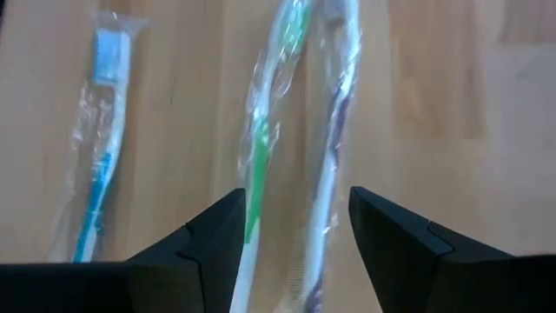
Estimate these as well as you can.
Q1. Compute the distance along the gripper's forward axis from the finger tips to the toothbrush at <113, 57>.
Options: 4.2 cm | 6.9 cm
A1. 6.9 cm

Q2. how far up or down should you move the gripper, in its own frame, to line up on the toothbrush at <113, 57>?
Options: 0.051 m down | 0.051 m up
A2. 0.051 m up

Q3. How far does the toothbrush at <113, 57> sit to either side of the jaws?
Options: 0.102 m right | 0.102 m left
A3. 0.102 m left

